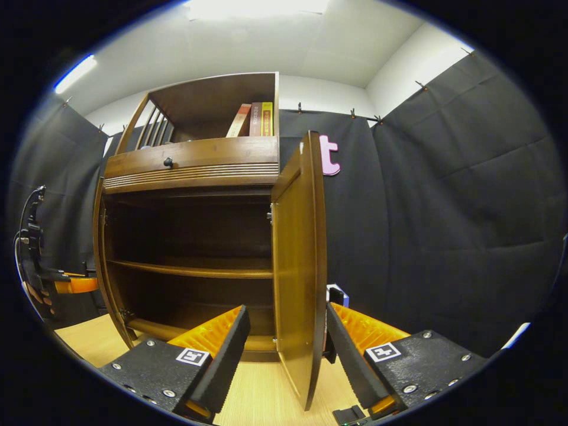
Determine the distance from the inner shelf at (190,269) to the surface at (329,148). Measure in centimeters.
101.4 cm
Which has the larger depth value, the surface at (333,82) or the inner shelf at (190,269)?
the surface at (333,82)
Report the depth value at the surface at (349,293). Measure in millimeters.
902 mm
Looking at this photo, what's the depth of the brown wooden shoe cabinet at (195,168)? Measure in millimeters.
423 mm
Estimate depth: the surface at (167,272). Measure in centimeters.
39.1 cm
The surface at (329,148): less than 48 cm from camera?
no
